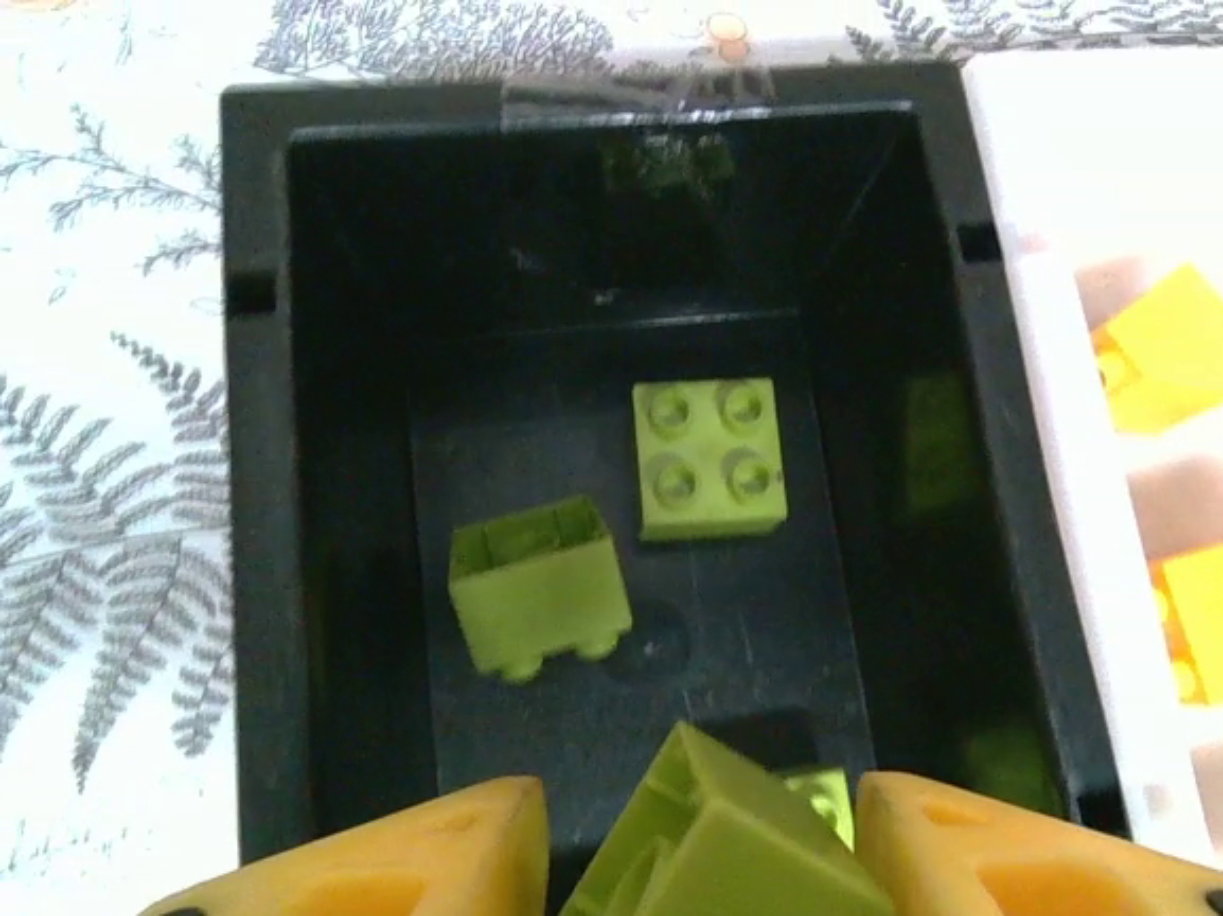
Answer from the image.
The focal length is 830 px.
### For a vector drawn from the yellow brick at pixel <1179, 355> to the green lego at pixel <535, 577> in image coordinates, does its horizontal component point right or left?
left

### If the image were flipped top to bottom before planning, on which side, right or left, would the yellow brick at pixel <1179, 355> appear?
right

